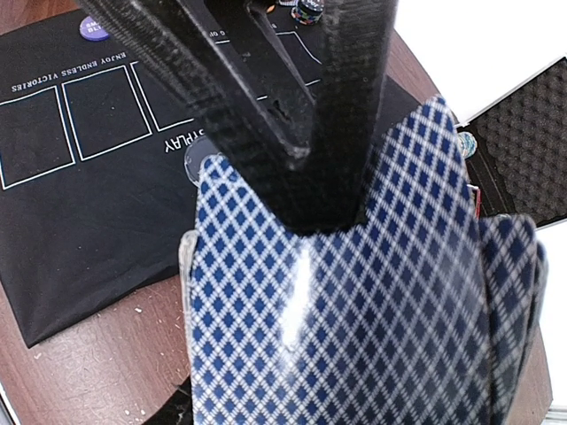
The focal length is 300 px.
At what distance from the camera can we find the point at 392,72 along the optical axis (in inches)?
16.90

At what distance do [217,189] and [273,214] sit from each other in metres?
0.013

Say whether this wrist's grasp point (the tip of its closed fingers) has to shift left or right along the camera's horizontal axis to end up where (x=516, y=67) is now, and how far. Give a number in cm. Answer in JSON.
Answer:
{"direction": "right", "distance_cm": 35.7}

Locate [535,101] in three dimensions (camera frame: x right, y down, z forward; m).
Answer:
(0.341, -0.150, 0.297)

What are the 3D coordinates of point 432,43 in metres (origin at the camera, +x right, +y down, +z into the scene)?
(0.266, -0.305, 0.451)

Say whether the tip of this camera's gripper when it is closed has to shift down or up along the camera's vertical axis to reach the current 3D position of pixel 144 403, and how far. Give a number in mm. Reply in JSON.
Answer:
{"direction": "down", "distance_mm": 99}

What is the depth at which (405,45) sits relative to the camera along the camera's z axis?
18.94 inches

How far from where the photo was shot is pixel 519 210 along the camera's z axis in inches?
14.92

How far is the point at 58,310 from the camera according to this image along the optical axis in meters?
0.172

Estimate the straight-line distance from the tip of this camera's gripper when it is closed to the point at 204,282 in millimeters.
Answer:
56

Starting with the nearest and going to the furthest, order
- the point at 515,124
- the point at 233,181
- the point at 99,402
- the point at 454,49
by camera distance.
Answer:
the point at 233,181 → the point at 99,402 → the point at 515,124 → the point at 454,49

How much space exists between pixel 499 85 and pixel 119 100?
1.754 feet

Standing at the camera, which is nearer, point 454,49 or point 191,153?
point 191,153

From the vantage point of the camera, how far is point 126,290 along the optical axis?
0.641 feet

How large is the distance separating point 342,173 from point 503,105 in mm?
448

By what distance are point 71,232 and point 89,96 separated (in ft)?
0.450

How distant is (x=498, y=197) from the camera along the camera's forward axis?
38.7 centimetres

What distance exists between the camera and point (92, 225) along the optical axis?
0.206 meters

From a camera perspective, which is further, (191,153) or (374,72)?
(191,153)

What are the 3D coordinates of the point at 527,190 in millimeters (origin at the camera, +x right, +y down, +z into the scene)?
(366, -29, 358)

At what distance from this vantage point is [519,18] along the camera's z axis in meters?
0.298

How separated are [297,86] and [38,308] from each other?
0.772 ft

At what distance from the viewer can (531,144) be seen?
0.329 metres

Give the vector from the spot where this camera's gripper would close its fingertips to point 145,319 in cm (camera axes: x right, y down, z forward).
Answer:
(-11.4, 3.2, 11.8)

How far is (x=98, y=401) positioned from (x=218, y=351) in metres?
0.217

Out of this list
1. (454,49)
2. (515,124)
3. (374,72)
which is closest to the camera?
(374,72)

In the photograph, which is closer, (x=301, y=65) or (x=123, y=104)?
(x=123, y=104)
